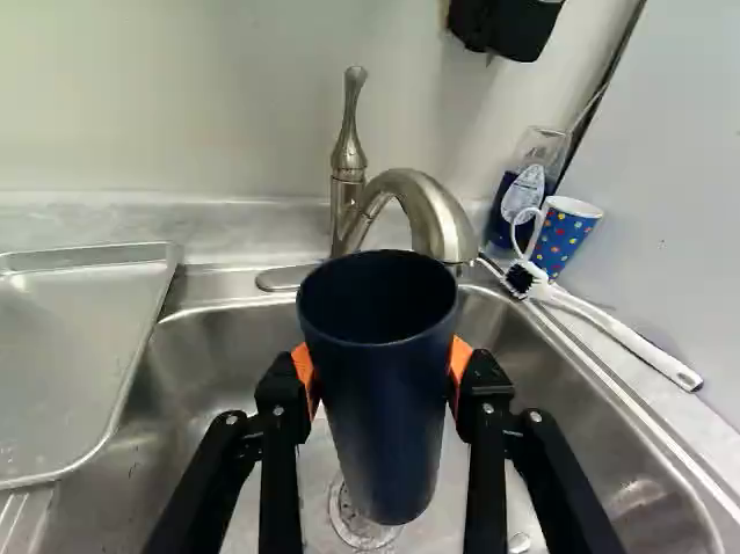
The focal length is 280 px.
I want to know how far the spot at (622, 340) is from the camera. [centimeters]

39.0cm

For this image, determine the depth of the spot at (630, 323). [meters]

0.407m

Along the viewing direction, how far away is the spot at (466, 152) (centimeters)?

50.2cm

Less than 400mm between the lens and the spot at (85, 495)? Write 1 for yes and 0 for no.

1

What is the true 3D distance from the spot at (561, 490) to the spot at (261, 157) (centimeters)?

47.3cm

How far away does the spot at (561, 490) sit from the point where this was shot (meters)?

0.084m

